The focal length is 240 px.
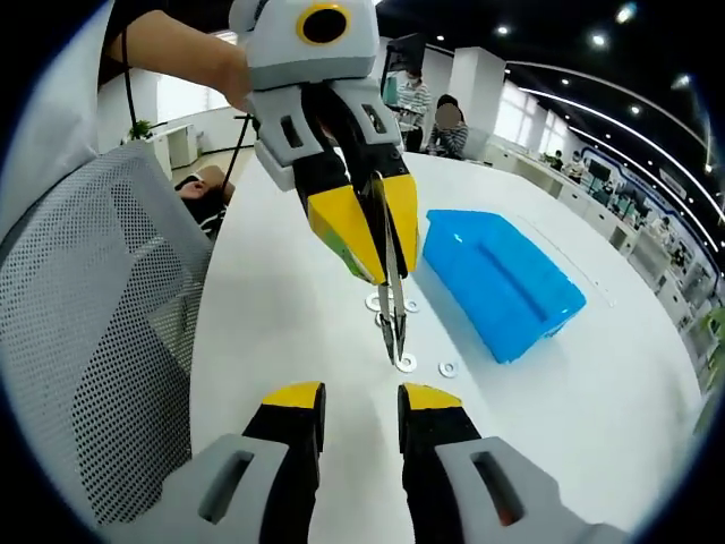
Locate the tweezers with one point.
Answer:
(394, 319)

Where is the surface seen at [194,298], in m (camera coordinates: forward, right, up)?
(0.200, -0.172, -0.022)

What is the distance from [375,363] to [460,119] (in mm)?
2284

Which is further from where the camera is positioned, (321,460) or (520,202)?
(520,202)

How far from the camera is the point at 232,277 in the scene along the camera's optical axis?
0.658 feet

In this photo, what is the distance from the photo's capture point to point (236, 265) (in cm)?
21.2

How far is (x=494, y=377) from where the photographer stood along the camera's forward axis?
0.154 meters

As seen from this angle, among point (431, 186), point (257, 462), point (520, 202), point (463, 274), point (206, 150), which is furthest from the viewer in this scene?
point (206, 150)

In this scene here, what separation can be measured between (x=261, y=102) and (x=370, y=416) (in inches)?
7.59

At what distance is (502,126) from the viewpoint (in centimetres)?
373.9

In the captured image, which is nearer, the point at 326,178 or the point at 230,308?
the point at 326,178

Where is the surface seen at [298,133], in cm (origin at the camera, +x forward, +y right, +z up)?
(10.1, -3.2, 7.1)

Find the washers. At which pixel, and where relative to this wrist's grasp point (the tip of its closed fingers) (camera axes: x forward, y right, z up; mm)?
(408, 362), offset (36, 28, 1)

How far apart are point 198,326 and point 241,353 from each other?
0.047 metres

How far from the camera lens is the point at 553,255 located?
0.330m

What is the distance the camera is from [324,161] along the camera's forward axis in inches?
4.00

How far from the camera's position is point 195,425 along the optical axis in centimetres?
10.0

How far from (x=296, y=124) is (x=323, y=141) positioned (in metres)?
0.018

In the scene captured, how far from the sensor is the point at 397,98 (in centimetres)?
145.0
